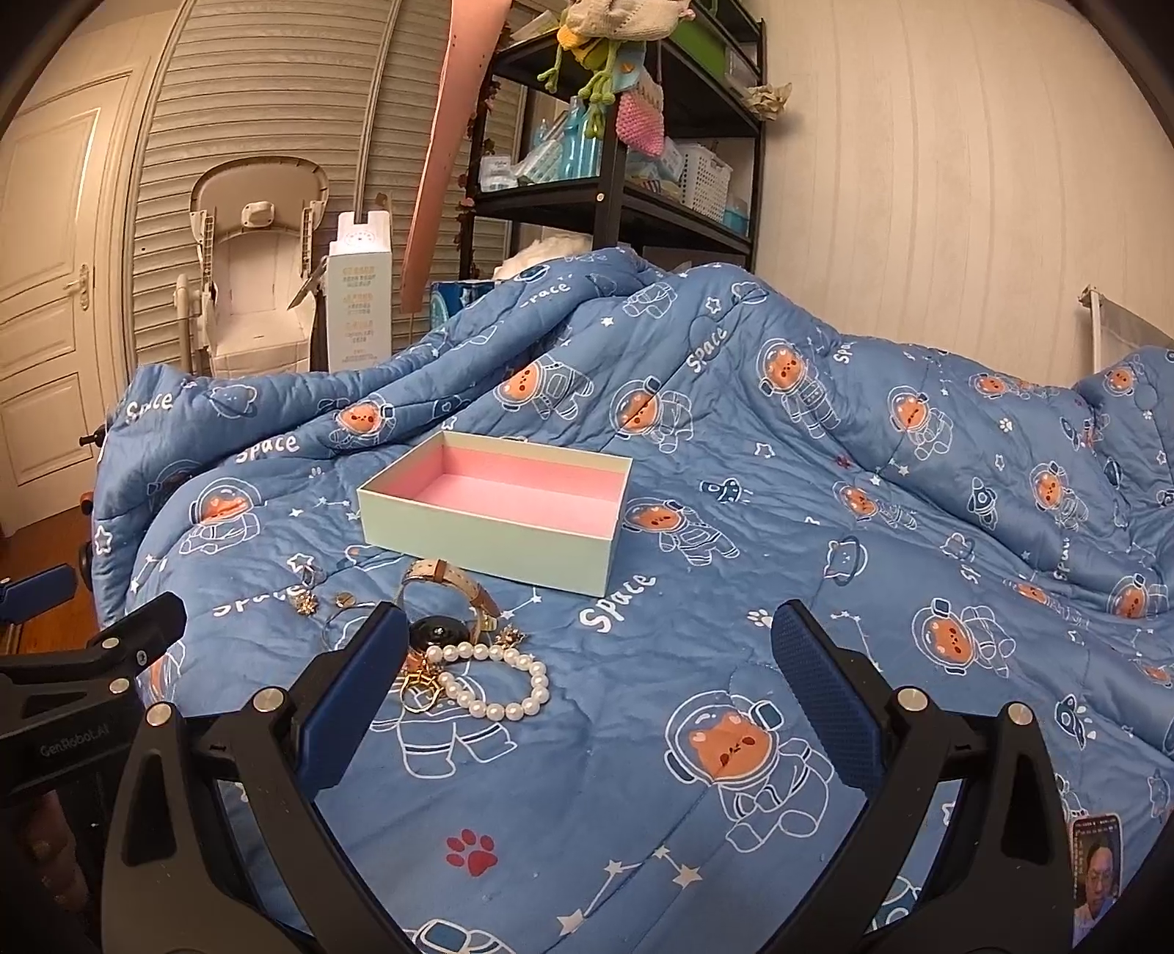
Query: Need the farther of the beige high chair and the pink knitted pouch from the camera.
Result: beige high chair
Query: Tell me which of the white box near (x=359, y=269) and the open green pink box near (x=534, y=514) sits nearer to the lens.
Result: open green pink box
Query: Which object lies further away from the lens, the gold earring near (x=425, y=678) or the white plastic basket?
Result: white plastic basket
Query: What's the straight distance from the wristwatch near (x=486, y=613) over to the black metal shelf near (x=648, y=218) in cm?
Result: 97.6
